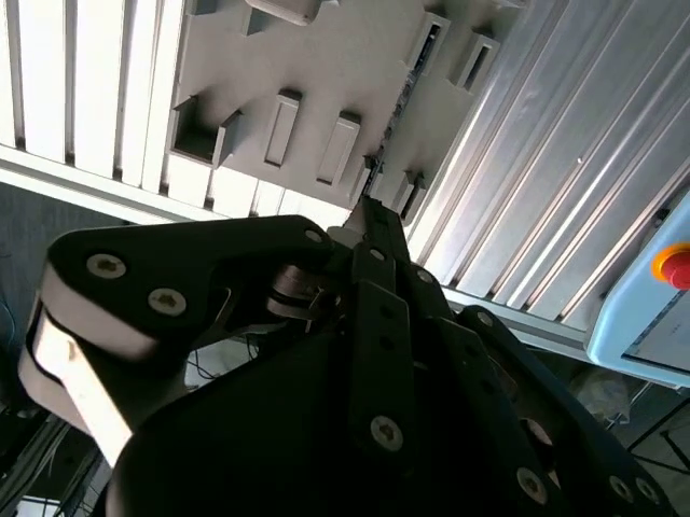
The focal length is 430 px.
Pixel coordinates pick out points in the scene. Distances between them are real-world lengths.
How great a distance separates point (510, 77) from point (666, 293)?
230 millimetres

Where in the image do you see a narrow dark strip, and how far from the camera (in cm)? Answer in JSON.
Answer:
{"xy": [415, 75], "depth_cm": 28.6}

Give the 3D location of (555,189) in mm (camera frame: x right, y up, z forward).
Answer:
(176, 55, 353)

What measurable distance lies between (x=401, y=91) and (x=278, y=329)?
245mm

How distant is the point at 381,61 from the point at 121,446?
0.29 meters

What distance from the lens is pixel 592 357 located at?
1.330 ft

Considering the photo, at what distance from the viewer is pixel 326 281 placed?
116 mm

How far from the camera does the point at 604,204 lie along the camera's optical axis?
0.36 meters

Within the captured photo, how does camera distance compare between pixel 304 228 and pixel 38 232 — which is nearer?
pixel 304 228

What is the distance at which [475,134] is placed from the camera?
331 mm

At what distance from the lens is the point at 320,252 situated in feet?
0.37

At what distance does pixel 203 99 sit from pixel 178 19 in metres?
0.05

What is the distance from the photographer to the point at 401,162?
13.40 inches

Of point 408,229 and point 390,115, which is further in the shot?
point 408,229

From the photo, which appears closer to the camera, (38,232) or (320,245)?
(320,245)

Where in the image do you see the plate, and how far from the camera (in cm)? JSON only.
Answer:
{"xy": [243, 65], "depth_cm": 30.5}

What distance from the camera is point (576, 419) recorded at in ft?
0.32

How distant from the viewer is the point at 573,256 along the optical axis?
38.7 cm

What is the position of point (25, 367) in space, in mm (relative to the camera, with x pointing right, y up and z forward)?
(-65, -23, 87)
